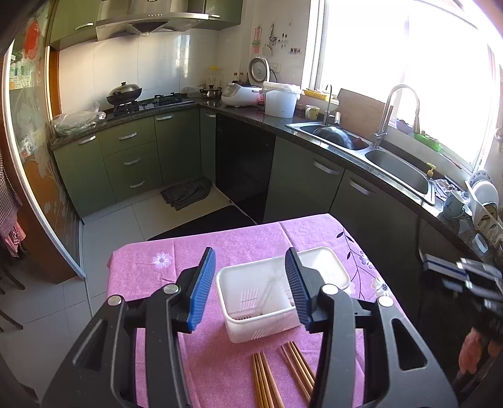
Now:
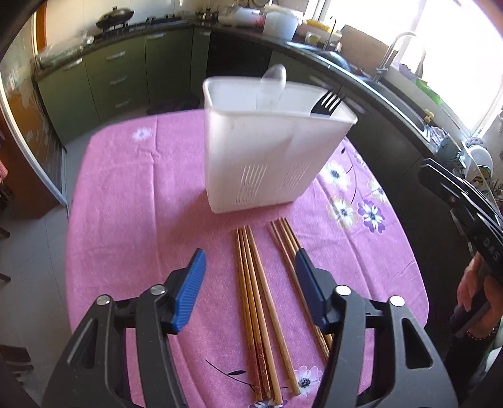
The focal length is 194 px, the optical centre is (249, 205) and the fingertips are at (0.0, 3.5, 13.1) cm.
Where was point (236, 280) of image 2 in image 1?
[253, 390]
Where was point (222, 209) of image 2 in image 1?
[239, 340]
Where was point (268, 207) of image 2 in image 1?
[278, 334]
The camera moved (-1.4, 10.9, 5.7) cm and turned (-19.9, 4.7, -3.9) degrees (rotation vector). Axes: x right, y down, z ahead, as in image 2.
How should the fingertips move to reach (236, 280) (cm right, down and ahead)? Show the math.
Same point in image 1: (253, 390)
Lens distortion: too large to triangulate
Depth by eye: about 21.5 cm
Right of the camera: about -1.6 cm
Down from the camera: about 8.7 cm
Offset = (right, down, depth) - fingertips = (-1.6, 8.7, 21.5) - (0.0, 3.5, 13.1) = (-1.6, 5.2, 8.4) cm
Between the fingers? no
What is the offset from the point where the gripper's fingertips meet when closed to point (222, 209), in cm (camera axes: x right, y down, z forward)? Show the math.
Same point in image 1: (239, 340)
Lens distortion: too large to triangulate
Depth by eye: about 24.5 cm
Right of the camera = (x - centre x) * depth / focal length = (222 - 249) * 24.5 / 194 = -3.4 cm
Down from the camera = (y - centre y) * depth / focal length = (209 - 205) * 24.5 / 194 = 0.5 cm
Offset = (right, down, depth) - fingertips = (-3.4, 0.5, 24.5) - (0.0, 3.5, 13.1) = (-3.4, -3.0, 11.4) cm
Between the fingers? no
